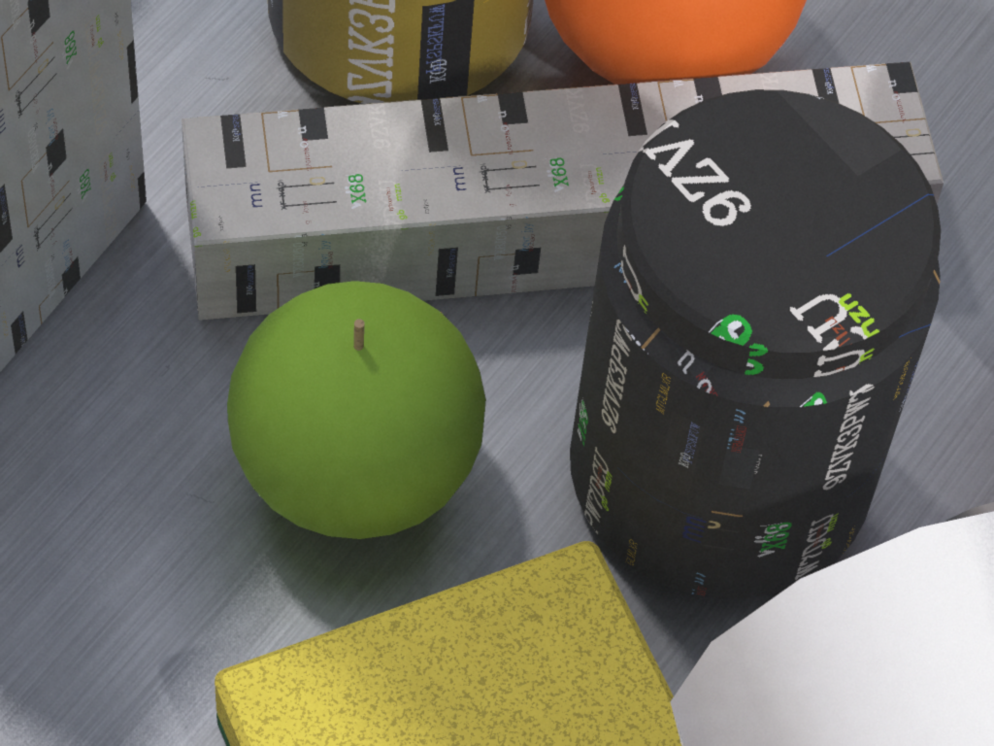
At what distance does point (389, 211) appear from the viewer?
29.85 inches

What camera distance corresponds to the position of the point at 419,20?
78.2 cm

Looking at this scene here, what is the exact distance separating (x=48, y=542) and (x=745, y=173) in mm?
207

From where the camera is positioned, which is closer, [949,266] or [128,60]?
[128,60]

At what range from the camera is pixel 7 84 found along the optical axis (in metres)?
0.688

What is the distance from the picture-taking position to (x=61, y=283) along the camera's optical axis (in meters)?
0.775

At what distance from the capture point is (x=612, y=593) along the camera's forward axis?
2.345ft

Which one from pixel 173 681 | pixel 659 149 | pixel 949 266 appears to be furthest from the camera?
pixel 949 266

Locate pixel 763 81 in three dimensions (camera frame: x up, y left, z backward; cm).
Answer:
(7.9, -7.2, -78.8)

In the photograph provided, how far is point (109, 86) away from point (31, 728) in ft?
0.533

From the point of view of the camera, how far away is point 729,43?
30.95 inches

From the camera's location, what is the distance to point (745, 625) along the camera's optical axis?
38.6 centimetres

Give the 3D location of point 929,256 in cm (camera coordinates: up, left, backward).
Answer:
(2.6, -9.8, -65.9)

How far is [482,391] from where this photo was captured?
729mm

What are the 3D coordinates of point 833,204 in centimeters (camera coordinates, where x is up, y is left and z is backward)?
(3.8, -7.7, -66.5)

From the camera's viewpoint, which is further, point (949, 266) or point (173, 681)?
point (949, 266)

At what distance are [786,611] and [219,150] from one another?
409 millimetres

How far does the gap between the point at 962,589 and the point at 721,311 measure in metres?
0.278

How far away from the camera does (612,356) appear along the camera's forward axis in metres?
0.683

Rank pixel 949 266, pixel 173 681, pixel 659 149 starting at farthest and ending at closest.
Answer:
pixel 949 266, pixel 173 681, pixel 659 149

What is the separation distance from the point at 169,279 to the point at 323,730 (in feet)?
0.504

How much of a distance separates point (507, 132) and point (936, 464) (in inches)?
5.65
